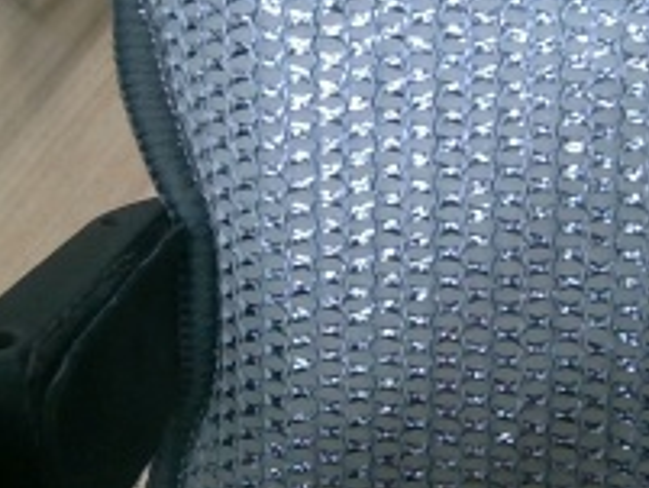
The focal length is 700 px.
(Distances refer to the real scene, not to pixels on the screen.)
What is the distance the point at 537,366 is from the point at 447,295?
0.043 feet

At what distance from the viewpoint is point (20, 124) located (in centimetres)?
15.7

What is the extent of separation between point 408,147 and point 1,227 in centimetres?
11.4

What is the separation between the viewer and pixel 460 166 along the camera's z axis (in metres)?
0.074

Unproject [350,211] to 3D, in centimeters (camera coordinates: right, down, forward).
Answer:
(0.3, -0.4, 7.7)

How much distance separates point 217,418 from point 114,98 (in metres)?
0.088

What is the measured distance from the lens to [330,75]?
0.244 ft

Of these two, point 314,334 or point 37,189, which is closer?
point 314,334

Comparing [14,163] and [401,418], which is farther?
[14,163]

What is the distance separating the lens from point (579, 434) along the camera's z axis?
0.258ft

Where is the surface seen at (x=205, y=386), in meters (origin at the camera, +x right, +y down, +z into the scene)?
(-0.014, 0.017, 0.087)

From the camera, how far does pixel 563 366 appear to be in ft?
0.253

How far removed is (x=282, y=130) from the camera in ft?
0.250

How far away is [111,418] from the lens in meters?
0.073

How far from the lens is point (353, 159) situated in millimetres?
75

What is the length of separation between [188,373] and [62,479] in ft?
0.073

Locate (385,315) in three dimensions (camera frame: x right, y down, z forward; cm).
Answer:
(0.7, 0.8, 7.9)

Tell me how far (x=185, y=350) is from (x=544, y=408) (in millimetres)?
42

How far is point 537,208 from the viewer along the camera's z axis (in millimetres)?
74

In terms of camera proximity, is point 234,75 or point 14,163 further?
point 14,163

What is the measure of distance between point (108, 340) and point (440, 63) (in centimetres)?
4.3
